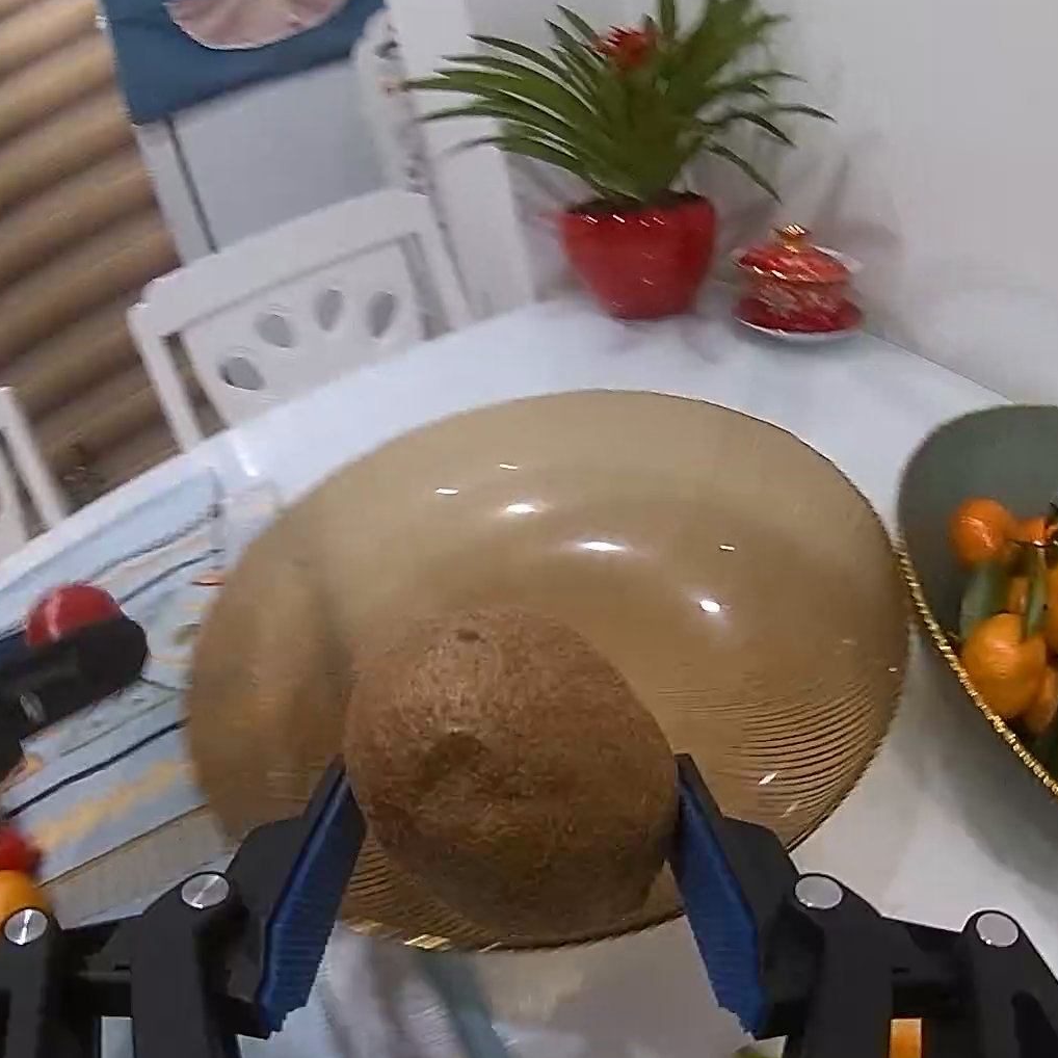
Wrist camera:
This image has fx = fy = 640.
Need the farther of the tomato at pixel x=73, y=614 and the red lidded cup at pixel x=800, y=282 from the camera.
red lidded cup
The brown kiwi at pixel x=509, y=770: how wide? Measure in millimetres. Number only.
47
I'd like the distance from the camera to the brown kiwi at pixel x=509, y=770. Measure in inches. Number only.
3.5
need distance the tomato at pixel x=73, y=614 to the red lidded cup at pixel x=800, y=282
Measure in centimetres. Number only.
51.1
